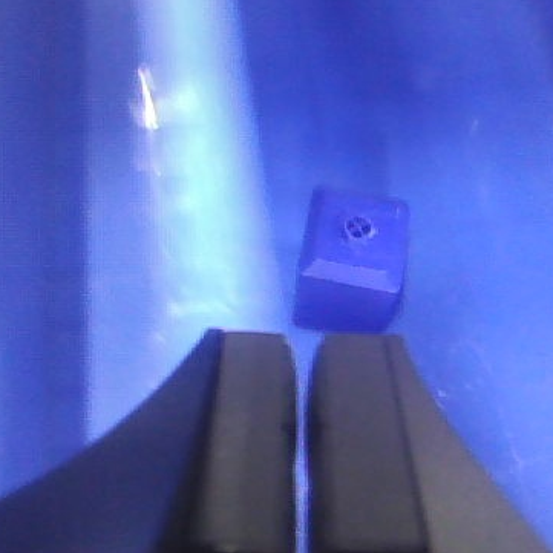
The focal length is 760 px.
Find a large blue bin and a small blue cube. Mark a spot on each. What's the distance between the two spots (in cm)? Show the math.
Large blue bin: pixel (91, 86), depth ≈ 46.6 cm
Small blue cube: pixel (356, 236), depth ≈ 33.0 cm
Offset in the image plane ≈ 17.3 cm
Depth offset = 46.6 − 33.0 = 13.6 cm
Total distance = √(offset in the image plane² + depth offset²) = √(17.3² + 13.6²) = 22.0 cm
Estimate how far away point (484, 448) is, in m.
0.360
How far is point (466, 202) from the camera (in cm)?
42.8
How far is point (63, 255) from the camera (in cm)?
40.2
